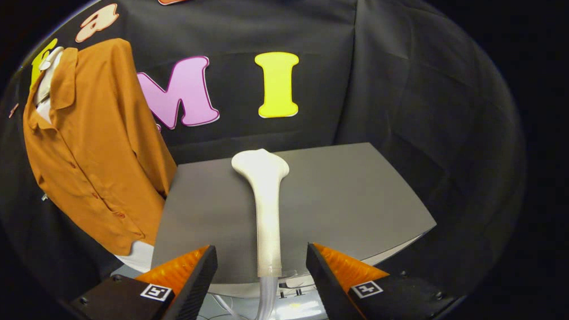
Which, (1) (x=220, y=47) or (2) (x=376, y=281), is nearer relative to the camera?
(2) (x=376, y=281)

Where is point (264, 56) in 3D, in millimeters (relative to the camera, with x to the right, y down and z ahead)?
(-60, -431, 568)

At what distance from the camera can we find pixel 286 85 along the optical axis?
2.212 ft

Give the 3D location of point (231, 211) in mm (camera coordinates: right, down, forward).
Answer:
(-93, 105, 305)

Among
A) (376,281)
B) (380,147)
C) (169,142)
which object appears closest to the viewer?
(376,281)

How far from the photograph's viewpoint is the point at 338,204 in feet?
1.04

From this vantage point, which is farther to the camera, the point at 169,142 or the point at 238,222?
the point at 169,142

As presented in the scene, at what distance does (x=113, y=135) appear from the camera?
0.20 m

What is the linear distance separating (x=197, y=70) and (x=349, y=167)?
59.7 centimetres

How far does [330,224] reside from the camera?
283 mm

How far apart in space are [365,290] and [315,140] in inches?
34.48

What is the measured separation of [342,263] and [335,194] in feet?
0.77

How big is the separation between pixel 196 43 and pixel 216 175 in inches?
20.67

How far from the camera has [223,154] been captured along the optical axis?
2.622 feet

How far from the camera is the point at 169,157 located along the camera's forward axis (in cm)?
35.3

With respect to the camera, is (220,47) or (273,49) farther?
(273,49)

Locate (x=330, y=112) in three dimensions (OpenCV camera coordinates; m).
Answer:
(0.220, -0.258, 0.823)

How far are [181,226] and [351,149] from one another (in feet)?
1.42

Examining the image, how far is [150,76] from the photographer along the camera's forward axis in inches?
18.17

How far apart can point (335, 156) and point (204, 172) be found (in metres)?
0.31

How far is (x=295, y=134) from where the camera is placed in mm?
847

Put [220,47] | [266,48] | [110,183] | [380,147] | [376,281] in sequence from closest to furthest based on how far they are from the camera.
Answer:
[376,281], [110,183], [220,47], [266,48], [380,147]

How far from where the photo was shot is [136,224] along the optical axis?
30.3 cm
